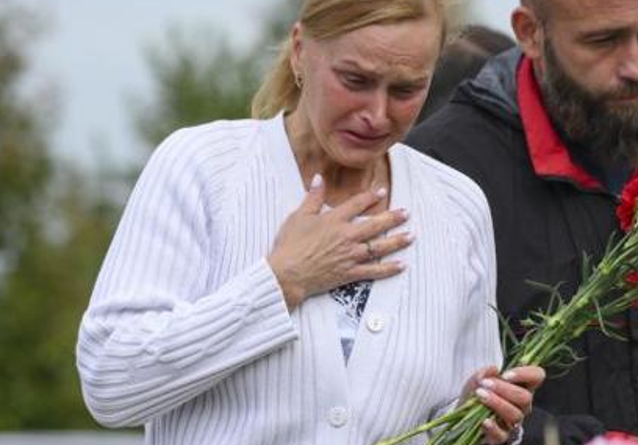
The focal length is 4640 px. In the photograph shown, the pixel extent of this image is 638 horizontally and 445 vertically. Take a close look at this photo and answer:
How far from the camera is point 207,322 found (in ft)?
25.2

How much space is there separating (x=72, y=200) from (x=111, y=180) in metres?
7.16

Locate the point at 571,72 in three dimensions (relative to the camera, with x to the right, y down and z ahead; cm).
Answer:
(55, -33, 1007)

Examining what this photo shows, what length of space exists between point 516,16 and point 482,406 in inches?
104

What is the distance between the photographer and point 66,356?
50192 millimetres

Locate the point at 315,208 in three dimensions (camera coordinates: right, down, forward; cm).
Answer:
(-1, -2, 809)

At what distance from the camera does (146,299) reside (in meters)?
7.80

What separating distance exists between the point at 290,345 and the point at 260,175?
45 cm

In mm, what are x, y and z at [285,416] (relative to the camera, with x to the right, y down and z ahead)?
(-57, 328, 7848)

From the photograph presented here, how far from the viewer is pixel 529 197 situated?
392 inches

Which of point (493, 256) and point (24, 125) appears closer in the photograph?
point (493, 256)

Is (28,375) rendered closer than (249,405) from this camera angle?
No

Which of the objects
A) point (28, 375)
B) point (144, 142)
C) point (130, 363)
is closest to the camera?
point (130, 363)

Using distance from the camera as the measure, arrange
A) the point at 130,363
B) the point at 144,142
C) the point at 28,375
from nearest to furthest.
1. the point at 130,363
2. the point at 28,375
3. the point at 144,142

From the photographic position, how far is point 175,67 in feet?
216

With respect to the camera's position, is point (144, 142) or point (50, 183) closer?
point (50, 183)

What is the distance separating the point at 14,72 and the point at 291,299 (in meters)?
45.2

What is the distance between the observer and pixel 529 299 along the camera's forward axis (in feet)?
31.5

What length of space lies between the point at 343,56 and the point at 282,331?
23.8 inches

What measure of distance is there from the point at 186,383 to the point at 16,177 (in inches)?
1702

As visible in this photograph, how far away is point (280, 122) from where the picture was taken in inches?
334

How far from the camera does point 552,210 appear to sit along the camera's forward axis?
992 centimetres

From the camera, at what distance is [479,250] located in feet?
28.5
